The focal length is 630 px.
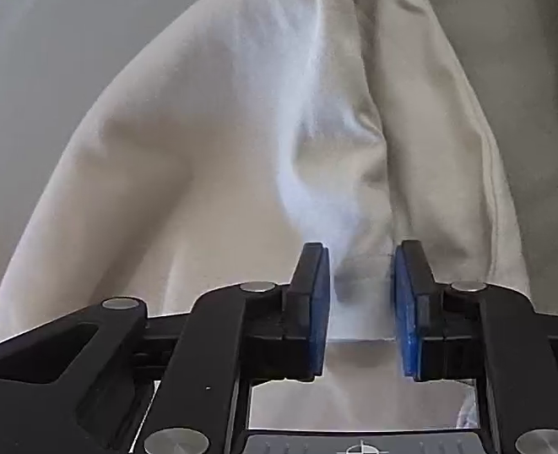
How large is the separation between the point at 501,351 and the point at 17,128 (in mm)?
307

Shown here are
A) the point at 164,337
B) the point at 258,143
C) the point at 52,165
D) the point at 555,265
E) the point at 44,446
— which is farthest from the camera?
the point at 52,165

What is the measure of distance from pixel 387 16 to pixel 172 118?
70 millimetres

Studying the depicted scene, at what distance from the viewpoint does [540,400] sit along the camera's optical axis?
66mm

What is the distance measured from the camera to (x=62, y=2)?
12.74 inches

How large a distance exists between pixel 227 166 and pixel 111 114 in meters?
0.038

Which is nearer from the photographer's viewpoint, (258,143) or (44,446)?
(44,446)

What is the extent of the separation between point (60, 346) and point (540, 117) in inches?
5.26

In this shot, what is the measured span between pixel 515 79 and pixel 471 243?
51 mm

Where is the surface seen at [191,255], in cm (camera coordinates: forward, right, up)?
(18.8, -2.6, -0.9)

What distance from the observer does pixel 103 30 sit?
0.287 metres

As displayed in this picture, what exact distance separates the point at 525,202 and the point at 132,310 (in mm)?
105

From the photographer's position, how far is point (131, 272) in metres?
0.202

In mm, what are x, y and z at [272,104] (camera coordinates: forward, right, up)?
(164, -2, 32)

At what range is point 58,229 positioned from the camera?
18.8 centimetres

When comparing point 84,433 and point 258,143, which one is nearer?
point 84,433

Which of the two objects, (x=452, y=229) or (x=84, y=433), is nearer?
(x=84, y=433)

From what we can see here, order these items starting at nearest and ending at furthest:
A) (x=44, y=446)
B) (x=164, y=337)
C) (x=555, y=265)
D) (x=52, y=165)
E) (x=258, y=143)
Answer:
(x=44, y=446)
(x=164, y=337)
(x=555, y=265)
(x=258, y=143)
(x=52, y=165)

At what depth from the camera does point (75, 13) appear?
310mm

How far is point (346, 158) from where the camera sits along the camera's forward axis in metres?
0.139

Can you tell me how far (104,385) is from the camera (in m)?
0.076

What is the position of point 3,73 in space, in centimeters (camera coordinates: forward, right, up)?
(35.6, -17.2, 8.7)

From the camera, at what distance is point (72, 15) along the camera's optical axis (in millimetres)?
312
